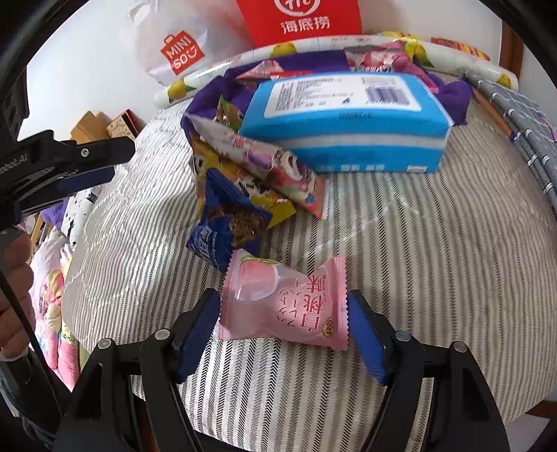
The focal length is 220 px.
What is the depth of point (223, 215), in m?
0.138
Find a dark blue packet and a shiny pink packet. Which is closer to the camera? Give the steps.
Dark blue packet: pixel (230, 223), depth ≈ 13.8 cm
Shiny pink packet: pixel (267, 298), depth ≈ 11.7 cm
Comparison: 11.7 < 13.8
Answer: shiny pink packet
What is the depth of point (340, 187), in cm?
15.9
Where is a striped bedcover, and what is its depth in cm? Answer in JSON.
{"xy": [453, 251], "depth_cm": 11.3}
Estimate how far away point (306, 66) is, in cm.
29.0
